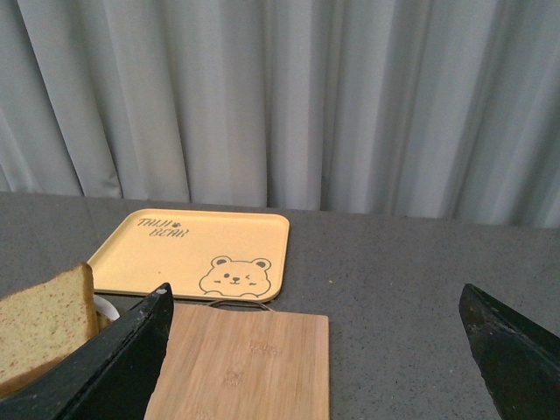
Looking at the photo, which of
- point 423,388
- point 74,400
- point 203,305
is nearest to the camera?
point 74,400

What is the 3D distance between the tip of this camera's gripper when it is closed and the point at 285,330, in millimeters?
350

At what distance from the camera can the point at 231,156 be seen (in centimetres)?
66.5

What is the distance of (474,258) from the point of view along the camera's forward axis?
0.577 meters

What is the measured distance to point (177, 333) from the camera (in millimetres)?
426

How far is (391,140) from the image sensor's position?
2.175 feet

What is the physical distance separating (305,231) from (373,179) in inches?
6.67

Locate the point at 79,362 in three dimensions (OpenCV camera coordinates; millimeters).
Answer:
(-40, 29, 68)

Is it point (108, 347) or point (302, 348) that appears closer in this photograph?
point (108, 347)

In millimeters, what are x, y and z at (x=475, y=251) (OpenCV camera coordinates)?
(335, 64, 594)

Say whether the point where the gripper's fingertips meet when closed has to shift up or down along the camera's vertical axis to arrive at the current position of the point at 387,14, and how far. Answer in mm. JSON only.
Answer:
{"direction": "up", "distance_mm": 332}

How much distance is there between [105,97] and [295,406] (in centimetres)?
62.0

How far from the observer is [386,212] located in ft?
2.438

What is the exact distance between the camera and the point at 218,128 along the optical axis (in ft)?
2.101

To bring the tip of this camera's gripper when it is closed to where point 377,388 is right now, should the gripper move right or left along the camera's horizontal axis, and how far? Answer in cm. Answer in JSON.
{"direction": "right", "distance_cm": 9.8}

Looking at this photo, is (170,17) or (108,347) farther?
(170,17)

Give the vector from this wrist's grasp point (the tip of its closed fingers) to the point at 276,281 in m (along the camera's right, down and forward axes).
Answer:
(-0.014, 0.078, 0.422)

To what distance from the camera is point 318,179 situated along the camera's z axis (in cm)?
70.2

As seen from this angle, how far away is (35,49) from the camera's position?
588 mm

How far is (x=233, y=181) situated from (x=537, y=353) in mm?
650

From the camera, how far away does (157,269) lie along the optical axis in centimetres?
55.0

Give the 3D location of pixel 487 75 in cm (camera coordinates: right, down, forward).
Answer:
(34.9, -23.4, 58.1)

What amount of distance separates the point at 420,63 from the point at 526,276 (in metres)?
0.390

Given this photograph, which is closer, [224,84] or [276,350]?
[276,350]

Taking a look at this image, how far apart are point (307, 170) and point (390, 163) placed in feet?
0.549

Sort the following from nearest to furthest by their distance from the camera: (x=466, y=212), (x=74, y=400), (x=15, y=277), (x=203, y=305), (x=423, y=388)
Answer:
(x=74, y=400) → (x=423, y=388) → (x=203, y=305) → (x=15, y=277) → (x=466, y=212)

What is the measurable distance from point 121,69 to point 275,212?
376 millimetres
